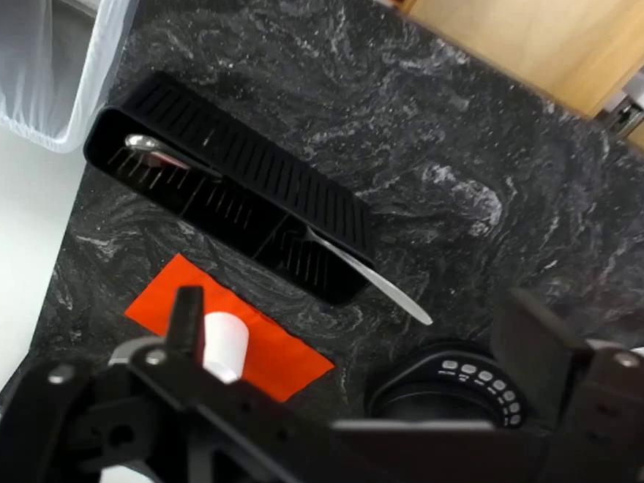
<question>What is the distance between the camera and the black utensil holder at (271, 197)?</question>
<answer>43.7 cm</answer>
